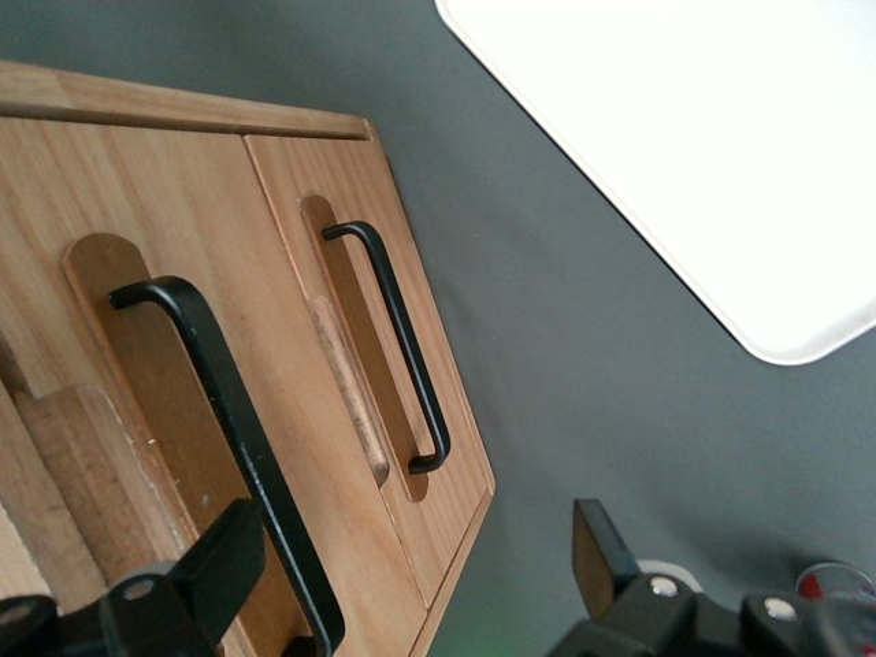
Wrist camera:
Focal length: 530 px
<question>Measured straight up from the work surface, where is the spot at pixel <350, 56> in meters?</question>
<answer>Its height is 0.000 metres.</answer>
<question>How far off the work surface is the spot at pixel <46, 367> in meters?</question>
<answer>It's 0.315 metres up.</answer>
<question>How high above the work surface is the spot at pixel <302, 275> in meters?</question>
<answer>It's 0.167 metres up.</answer>
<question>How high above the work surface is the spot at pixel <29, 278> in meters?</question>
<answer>It's 0.308 metres up.</answer>
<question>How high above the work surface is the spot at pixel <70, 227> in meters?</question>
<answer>It's 0.287 metres up.</answer>
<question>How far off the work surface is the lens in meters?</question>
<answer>It's 0.417 metres up.</answer>
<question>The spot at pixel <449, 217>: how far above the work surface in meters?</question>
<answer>It's 0.000 metres up.</answer>
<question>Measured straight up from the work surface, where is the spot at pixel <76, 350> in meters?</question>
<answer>Its height is 0.304 metres.</answer>
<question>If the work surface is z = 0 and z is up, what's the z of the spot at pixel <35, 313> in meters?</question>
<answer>Its height is 0.310 metres.</answer>
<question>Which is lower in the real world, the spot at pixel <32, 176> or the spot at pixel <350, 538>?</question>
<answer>It's the spot at pixel <350, 538>.</answer>
